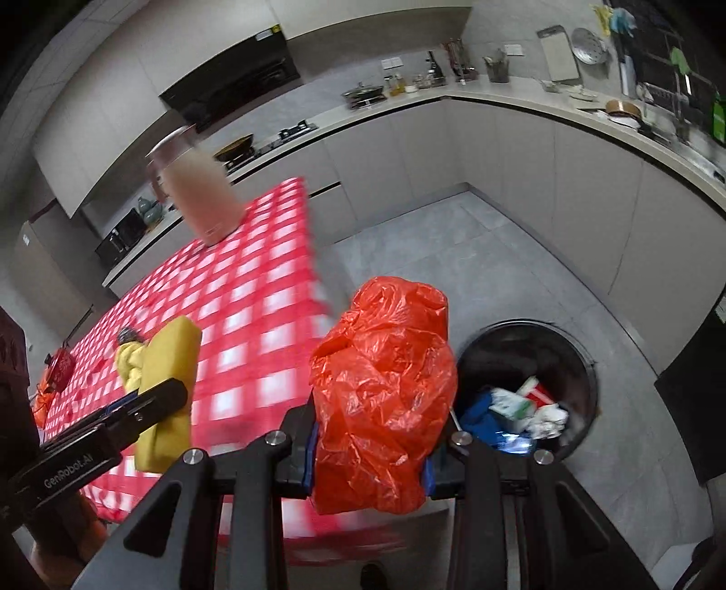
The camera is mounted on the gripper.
Q: Find the grey tiled floor and give the pixel.
A: x=477, y=254
Q: Depth to the round black trash bin, please.
A: It's 33.3 centimeters away.
Q: The crumpled orange plastic bag at x=386, y=386: less than 4 centimeters from camera?
A: no
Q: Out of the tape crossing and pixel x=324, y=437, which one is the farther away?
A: This photo doesn't show any tape crossing.
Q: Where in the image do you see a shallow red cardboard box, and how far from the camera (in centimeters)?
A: There isn't a shallow red cardboard box in this view.
